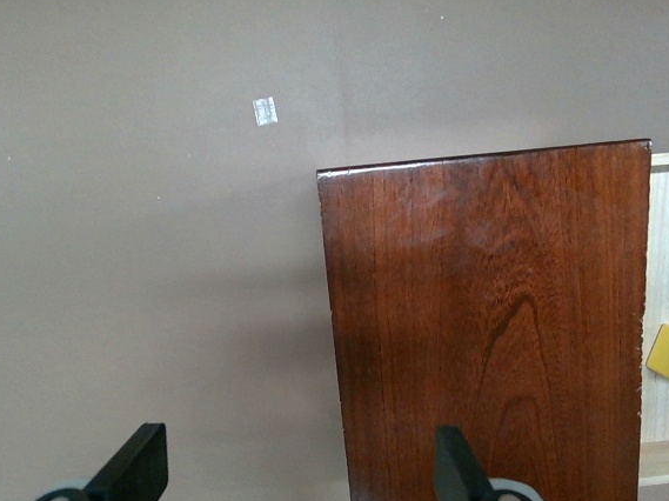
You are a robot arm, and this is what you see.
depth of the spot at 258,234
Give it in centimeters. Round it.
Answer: It's 56cm away.
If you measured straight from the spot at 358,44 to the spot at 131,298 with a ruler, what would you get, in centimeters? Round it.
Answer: Roughly 42cm.
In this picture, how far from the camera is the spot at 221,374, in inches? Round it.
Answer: Maybe 23in.
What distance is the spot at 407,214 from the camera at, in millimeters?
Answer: It's roughly 353mm from the lens.
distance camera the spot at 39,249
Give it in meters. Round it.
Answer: Roughly 0.56m from the viewpoint.
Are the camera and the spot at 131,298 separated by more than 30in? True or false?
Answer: False
